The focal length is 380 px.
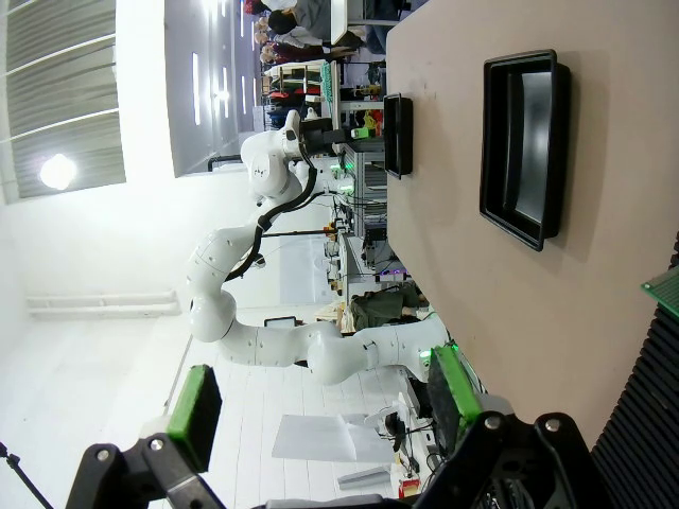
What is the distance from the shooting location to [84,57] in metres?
3.246

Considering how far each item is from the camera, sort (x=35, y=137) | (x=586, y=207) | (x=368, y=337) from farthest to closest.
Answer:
(x=35, y=137), (x=368, y=337), (x=586, y=207)

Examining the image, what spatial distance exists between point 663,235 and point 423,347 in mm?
863

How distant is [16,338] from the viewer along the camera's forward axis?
3.581 metres

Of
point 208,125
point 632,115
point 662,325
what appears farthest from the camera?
point 208,125

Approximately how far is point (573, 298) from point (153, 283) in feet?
15.910

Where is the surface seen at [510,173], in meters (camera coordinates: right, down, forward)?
(0.201, -0.107, 0.419)

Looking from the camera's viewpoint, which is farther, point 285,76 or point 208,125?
point 208,125

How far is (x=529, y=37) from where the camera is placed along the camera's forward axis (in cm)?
32.9

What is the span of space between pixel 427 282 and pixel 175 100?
168.64 inches

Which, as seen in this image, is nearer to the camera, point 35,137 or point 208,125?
point 35,137

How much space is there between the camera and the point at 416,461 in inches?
46.11

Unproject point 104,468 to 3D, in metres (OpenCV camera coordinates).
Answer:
(-0.061, 0.052, 0.075)

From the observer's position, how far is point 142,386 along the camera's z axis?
3.264 meters

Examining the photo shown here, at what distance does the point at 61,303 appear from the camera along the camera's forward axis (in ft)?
13.646

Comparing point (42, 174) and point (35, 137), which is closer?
point (42, 174)

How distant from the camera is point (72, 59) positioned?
10.558 feet

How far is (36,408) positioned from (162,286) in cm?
223.1

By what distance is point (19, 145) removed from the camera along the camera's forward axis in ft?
11.202

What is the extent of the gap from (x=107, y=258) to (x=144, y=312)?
85.0 cm

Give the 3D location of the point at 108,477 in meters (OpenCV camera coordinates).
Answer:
(-0.059, 0.054, 0.073)

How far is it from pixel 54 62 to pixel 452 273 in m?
5.007

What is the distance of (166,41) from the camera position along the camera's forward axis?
3.423 m
